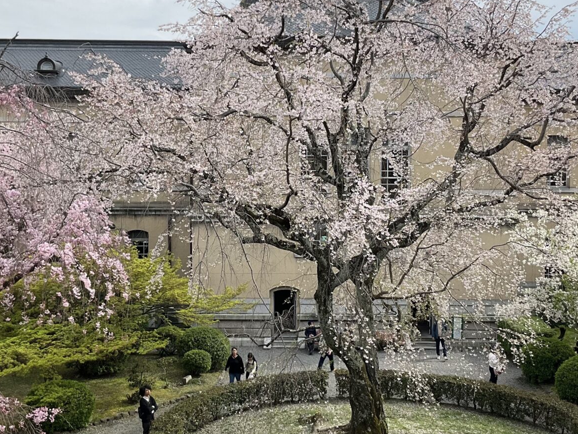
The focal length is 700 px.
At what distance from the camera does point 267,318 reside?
23.7m

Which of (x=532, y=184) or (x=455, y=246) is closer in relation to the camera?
(x=532, y=184)

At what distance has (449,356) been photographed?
22235 millimetres

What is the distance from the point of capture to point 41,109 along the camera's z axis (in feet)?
26.4

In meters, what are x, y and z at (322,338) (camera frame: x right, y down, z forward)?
(0.75, 2.73, 15.59)

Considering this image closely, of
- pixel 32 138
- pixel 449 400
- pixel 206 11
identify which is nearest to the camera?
pixel 32 138

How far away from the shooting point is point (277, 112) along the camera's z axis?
41.6ft

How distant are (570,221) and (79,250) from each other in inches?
416

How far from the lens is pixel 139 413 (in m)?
14.5

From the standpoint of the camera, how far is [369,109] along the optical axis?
46.2 ft

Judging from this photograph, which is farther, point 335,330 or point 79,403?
point 79,403

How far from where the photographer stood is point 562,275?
1822cm

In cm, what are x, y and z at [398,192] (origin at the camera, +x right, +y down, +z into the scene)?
(211, -48, 1344)

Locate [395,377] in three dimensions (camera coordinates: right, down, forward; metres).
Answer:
(2.72, 4.08, 17.66)

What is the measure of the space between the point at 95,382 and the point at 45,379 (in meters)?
2.03

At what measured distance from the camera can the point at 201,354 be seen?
20.6 meters

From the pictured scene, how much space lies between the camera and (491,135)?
635 inches

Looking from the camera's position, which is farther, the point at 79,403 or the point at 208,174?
the point at 79,403

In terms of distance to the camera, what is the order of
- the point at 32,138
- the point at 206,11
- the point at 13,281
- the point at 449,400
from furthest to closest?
the point at 449,400
the point at 13,281
the point at 206,11
the point at 32,138

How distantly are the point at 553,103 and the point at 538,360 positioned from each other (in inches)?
378

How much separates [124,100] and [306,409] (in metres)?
8.49

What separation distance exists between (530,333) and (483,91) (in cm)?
926

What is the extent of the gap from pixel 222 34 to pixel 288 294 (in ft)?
52.3
